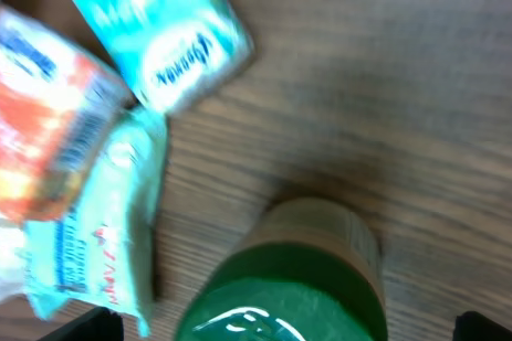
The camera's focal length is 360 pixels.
- After a left-right flip of the image, is the barcode at (90,123) to the right or left of the Kleenex pack at (178,44)?
- right
- Which direction should the Kleenex pack at (178,44) be nudged, left or right, to bring it sideways toward the barcode at (90,123) in the picture?
- left
